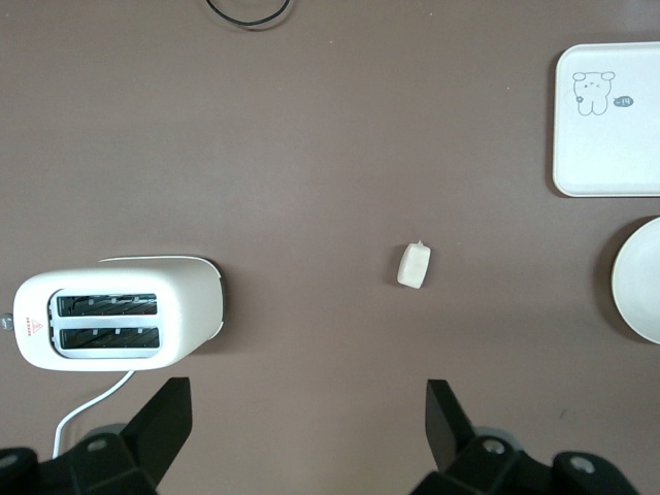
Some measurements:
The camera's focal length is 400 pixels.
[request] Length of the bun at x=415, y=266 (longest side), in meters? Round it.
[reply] 0.07 m
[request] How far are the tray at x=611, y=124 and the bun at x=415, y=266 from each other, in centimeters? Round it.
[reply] 36 cm
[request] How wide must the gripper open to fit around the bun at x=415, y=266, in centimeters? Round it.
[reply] 4 cm
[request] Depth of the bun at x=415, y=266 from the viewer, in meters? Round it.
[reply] 0.58 m
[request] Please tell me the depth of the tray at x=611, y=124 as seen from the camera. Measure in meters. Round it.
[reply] 0.59 m
